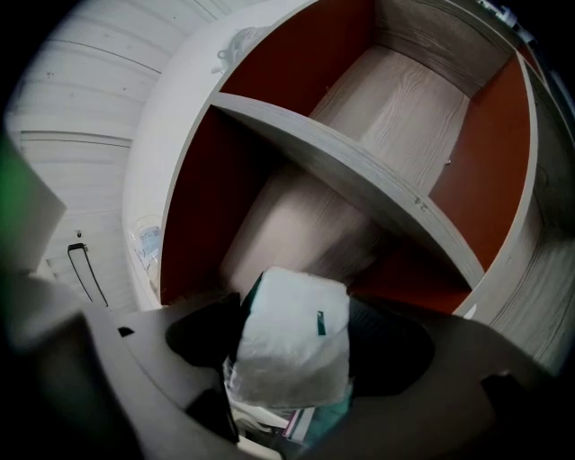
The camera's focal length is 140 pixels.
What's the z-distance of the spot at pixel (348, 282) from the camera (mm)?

The spot at pixel (348, 282) sits about 184 mm away.

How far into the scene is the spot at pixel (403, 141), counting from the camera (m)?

Roughly 0.127 m from the viewpoint.

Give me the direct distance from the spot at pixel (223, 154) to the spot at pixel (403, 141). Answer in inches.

I get 8.7 in.

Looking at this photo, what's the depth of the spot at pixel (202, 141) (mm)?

The spot at pixel (202, 141) sits about 90 mm away.

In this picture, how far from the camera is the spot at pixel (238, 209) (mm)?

It's about 201 mm away.

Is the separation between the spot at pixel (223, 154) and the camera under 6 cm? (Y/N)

N

